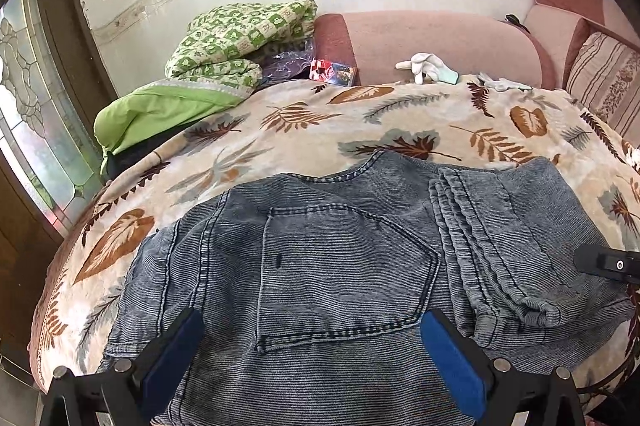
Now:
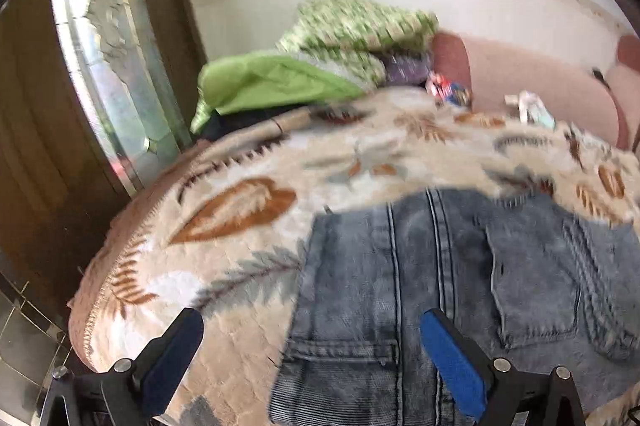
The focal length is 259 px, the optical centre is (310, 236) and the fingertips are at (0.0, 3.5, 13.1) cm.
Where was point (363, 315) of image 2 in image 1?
[138, 320]
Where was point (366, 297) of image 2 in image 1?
[142, 306]
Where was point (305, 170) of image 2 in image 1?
[169, 192]
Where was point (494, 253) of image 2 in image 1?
[265, 245]
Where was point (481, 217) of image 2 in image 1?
[278, 205]
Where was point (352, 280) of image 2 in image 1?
[138, 292]
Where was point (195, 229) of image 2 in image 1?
[89, 267]
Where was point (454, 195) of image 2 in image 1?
[248, 191]
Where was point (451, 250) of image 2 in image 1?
[210, 252]
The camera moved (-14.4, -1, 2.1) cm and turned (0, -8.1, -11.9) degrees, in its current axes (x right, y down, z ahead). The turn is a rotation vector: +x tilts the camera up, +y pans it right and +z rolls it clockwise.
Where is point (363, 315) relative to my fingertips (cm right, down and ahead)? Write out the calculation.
In image 1: (138, 320)
Lens distortion: too large to triangulate
Estimated depth ≈ 14.6 cm
Right of the camera ≈ 3.2 cm
Down from the camera ≈ 4.7 cm
Offset = (right, down, depth) − fingertips = (3.2, 4.7, 14.6) − (0.0, 3.5, 13.1) = (3.2, 1.2, 1.5) cm
Between the fingers? maybe
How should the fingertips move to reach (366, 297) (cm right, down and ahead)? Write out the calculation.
In image 1: (142, 306)
Lens distortion: too large to triangulate
Estimated depth ≈ 15.4 cm
Right of the camera ≈ 3.5 cm
Down from the camera ≈ 3.8 cm
Offset = (right, down, depth) − fingertips = (3.5, 3.8, 15.4) − (0.0, 3.5, 13.1) = (3.5, 0.3, 2.3) cm
Between the fingers? no
